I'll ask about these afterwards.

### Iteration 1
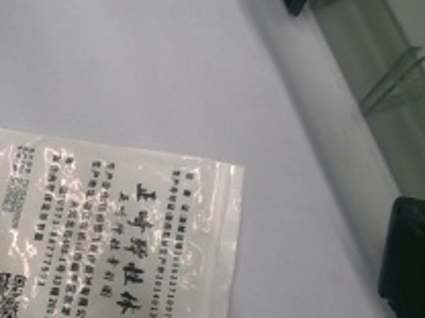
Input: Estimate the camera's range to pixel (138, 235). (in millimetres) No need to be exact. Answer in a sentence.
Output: Looking through the camera, pixel (138, 235) is about 154 millimetres away.
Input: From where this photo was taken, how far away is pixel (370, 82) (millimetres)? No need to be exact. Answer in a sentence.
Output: The distance from the camera to pixel (370, 82) is 162 millimetres.

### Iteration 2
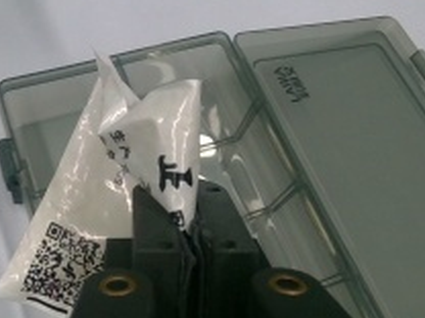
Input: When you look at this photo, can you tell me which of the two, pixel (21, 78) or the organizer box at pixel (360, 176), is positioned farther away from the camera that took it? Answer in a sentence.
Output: Between the organizer box at pixel (360, 176) and pixel (21, 78), the one that lies farther from the camera is the organizer box at pixel (360, 176).

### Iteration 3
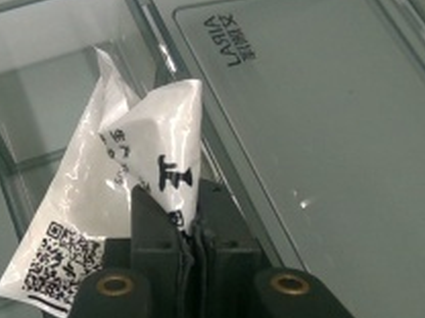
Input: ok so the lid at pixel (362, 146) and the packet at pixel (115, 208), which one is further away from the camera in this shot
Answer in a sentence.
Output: Of the lid at pixel (362, 146) and the packet at pixel (115, 208), the camera is farther from the lid.
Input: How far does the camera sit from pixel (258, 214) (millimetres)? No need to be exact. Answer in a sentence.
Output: The depth of pixel (258, 214) is 181 millimetres.
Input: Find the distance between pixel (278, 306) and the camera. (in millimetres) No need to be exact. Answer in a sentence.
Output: The distance from the camera to pixel (278, 306) is 66 millimetres.
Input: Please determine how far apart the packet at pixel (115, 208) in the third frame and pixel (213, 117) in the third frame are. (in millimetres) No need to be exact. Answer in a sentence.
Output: The estimated distance from pixel (213, 117) in the third frame to the packet at pixel (115, 208) in the third frame is 103 millimetres.

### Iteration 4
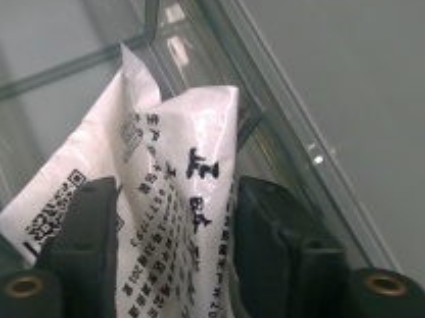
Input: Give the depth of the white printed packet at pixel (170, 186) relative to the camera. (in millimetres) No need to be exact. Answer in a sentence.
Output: Looking through the camera, the white printed packet at pixel (170, 186) is about 85 millimetres away.
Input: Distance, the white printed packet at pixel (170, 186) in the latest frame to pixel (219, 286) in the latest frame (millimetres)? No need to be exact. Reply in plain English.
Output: Straight-line distance, the white printed packet at pixel (170, 186) in the latest frame to pixel (219, 286) in the latest frame: 21 millimetres.
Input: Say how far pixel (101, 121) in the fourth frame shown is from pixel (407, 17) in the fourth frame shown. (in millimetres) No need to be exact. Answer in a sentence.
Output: distance from pixel (101, 121) in the fourth frame shown to pixel (407, 17) in the fourth frame shown is roughly 117 millimetres

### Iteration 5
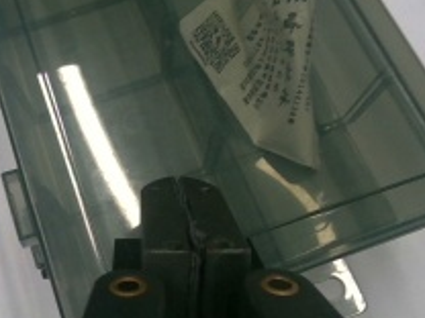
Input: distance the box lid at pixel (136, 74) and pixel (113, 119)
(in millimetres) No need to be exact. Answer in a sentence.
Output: From the box lid at pixel (136, 74) to pixel (113, 119) it is 24 millimetres.
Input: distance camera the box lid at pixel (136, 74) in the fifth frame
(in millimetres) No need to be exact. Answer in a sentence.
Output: In camera coordinates, the box lid at pixel (136, 74) in the fifth frame has a depth of 199 millimetres.
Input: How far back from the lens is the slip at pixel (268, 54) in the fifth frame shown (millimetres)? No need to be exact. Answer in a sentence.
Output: The range from the camera to the slip at pixel (268, 54) in the fifth frame shown is 188 millimetres.
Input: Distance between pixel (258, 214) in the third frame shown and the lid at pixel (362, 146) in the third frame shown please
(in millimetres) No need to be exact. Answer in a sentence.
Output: Going straight from pixel (258, 214) in the third frame shown to the lid at pixel (362, 146) in the third frame shown covers 59 millimetres.
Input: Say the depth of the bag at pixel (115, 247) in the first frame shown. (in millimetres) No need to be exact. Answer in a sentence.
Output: The bag at pixel (115, 247) in the first frame shown appears at a camera distance of 152 millimetres.
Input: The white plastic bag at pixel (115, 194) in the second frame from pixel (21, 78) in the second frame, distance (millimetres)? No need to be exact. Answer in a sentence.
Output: The vector from the white plastic bag at pixel (115, 194) in the second frame to pixel (21, 78) in the second frame has a length of 150 millimetres.
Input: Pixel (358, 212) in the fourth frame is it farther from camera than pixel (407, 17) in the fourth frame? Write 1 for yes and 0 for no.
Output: 0
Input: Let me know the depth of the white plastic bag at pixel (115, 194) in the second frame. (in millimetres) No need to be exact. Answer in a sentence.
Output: The white plastic bag at pixel (115, 194) in the second frame appears at a camera distance of 95 millimetres.
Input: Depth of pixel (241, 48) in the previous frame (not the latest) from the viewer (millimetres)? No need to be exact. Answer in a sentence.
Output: Seen from the camera, pixel (241, 48) in the previous frame (not the latest) lies at a depth of 150 millimetres.
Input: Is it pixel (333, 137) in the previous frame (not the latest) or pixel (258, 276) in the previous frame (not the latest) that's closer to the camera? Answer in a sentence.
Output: Of pixel (333, 137) in the previous frame (not the latest) and pixel (258, 276) in the previous frame (not the latest), the camera is closer to pixel (258, 276) in the previous frame (not the latest).
